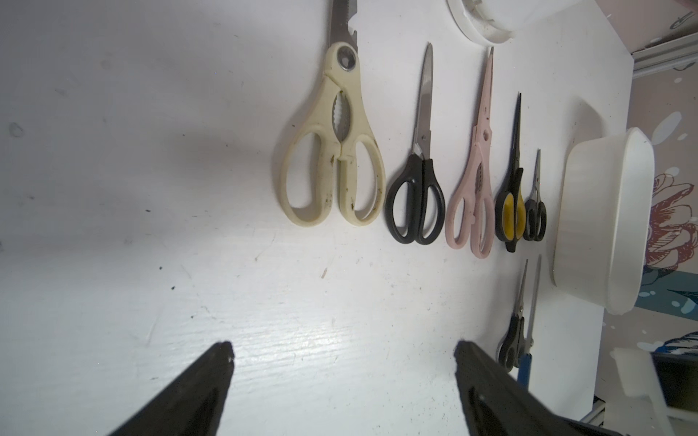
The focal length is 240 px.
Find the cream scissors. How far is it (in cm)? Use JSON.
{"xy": [340, 75], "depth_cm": 16.9}
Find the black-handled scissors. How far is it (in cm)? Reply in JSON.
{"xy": [536, 214], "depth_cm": 33.5}
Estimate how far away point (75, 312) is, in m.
0.12
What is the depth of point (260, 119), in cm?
15.6
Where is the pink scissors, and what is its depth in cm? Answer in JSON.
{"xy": [473, 191], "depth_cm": 25.8}
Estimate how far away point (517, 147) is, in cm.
29.8
